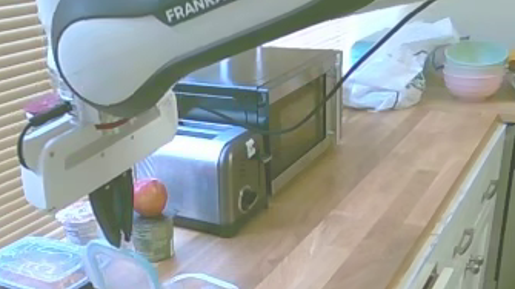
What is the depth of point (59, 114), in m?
0.57
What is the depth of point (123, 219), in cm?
69.3
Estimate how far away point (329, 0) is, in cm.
37.4
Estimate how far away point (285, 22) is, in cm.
38.6
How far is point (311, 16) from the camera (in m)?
0.38
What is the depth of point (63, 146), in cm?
56.9
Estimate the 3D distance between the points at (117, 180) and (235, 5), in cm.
31.5
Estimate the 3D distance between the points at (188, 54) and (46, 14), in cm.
18.5
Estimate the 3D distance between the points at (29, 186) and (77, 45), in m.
0.19
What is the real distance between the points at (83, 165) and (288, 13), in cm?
29.2
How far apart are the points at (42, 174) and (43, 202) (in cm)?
2.9
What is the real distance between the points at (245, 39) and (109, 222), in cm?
33.8
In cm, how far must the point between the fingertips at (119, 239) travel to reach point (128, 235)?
1.3
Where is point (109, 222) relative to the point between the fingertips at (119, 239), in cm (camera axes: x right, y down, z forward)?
-0.4, -1.9, -3.5
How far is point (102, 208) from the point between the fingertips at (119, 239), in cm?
5.8
